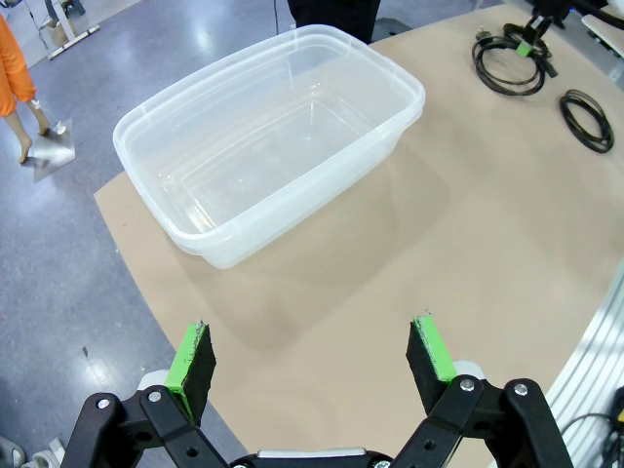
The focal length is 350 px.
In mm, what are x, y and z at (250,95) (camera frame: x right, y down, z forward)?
(-91, -214, 490)

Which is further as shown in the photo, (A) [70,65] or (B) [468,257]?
(A) [70,65]

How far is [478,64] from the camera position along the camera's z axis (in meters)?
0.584

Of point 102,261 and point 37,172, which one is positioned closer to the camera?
point 102,261

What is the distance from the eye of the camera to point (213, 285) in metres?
0.392

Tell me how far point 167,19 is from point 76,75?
78.0cm

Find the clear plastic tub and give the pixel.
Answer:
(264, 136)

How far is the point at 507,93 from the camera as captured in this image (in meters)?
0.560

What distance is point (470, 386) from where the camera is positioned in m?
0.093

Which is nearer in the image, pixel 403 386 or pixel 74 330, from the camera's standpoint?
pixel 403 386

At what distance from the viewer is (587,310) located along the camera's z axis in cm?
38.8

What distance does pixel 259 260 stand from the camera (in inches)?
16.04

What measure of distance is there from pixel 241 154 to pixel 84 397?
126.0cm

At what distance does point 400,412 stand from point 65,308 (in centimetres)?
147.2

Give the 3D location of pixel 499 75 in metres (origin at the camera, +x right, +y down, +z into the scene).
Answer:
(0.382, -0.332, 0.593)

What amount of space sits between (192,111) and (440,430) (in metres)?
0.466

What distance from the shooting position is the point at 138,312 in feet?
4.135

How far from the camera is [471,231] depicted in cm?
43.4
